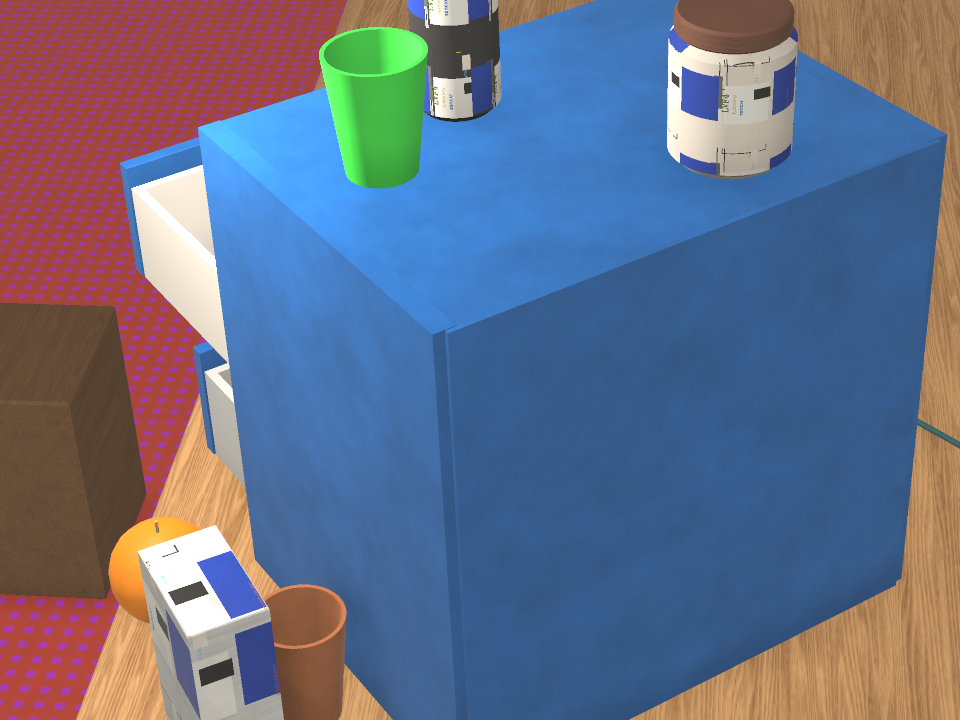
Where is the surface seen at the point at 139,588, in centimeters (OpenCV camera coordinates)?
(-25.2, 16.9, 153.6)

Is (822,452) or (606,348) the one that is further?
(822,452)

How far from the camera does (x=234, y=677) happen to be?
4.506 ft

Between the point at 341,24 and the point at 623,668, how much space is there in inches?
46.04

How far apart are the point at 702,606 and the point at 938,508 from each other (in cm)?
29.1

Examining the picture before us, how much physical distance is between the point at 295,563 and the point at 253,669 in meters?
0.187

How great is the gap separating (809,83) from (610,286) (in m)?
0.274

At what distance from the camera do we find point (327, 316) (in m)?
1.332

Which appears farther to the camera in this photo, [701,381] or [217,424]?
[217,424]

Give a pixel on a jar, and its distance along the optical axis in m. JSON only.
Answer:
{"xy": [731, 86], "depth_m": 1.289}

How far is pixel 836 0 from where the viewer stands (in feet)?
7.926

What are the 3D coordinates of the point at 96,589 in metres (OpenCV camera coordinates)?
(-0.547, 0.328, 2.966)

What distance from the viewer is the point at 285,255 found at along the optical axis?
1.358 meters

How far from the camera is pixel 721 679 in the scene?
4.954ft

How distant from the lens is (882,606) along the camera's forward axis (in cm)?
156.7

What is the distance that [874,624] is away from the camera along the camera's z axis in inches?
61.08

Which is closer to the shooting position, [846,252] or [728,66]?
[728,66]

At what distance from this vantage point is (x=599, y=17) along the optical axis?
1.532m
